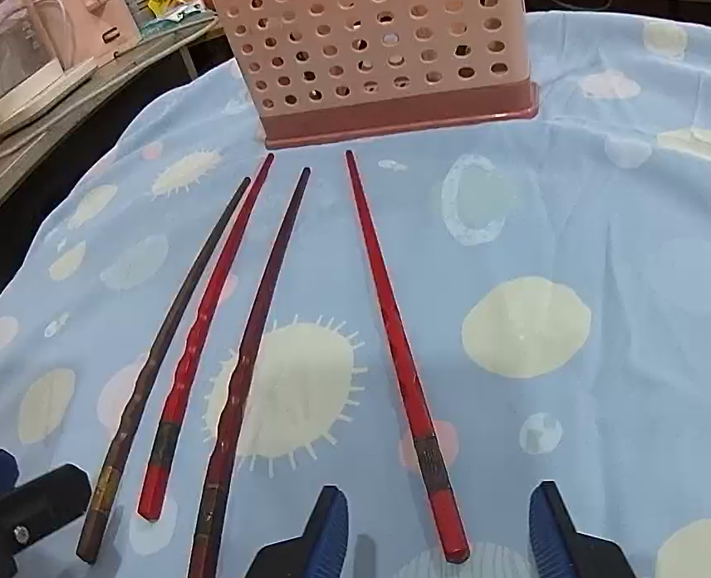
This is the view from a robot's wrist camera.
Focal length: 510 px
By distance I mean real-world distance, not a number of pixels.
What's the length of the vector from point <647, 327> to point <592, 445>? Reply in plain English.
The distance separating point <647, 327> and point <592, 445> is roughly 5.1 cm.

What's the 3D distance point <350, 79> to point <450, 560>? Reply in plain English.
A straight line from point <350, 79> to point <450, 560> would be 26.7 cm long.

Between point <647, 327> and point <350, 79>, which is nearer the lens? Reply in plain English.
In this photo, of point <350, 79> and point <647, 327>, the one closer to the camera is point <647, 327>.

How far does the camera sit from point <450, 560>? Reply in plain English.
Point <450, 560> has a depth from the camera of 12.6 cm.

